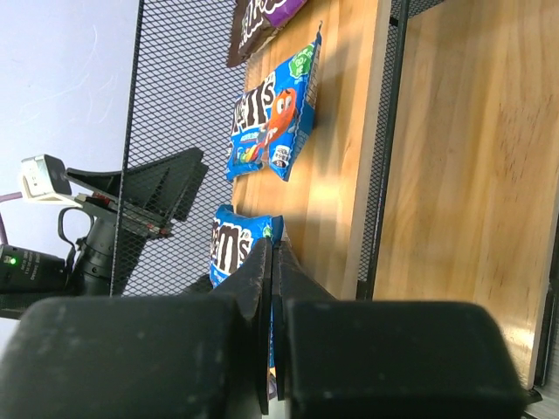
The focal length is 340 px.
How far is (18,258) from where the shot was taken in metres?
0.31

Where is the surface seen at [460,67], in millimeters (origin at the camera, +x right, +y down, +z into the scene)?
(143, -112, 269)

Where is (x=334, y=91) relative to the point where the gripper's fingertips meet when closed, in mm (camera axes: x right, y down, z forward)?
(28, -73, 10)

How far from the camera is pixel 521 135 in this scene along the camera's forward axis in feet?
0.74

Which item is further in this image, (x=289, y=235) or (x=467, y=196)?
(x=467, y=196)

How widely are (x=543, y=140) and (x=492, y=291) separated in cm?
10.5

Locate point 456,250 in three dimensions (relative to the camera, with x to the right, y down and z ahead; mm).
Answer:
(134, 32, 259)

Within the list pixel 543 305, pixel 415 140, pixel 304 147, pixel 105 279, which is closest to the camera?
pixel 304 147

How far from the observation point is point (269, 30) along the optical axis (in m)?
0.20

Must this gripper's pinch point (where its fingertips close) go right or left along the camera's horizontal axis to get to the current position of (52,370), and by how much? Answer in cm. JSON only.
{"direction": "left", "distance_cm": 1.8}

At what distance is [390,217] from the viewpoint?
1.054 feet

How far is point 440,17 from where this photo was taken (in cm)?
28.9

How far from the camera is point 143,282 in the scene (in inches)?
15.16

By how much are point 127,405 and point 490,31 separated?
0.31 m

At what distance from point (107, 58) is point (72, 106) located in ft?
0.40

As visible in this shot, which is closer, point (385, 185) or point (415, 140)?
point (385, 185)

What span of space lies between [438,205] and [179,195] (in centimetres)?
23.8

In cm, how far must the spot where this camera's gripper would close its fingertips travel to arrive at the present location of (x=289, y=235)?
3.7

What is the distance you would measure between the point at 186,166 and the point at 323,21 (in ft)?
0.68

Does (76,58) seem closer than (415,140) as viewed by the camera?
No

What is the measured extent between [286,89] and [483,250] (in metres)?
0.18

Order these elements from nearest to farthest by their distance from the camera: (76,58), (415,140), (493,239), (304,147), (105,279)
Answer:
1. (304,147)
2. (493,239)
3. (415,140)
4. (105,279)
5. (76,58)

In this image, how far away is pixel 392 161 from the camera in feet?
1.06

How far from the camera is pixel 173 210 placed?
13.22 inches

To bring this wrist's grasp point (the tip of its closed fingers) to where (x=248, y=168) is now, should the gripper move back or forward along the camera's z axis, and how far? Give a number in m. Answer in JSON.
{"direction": "forward", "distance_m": 0.040}

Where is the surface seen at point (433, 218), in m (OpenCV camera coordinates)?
(0.125, 0.008, 0.280)

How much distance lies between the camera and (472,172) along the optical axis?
252mm
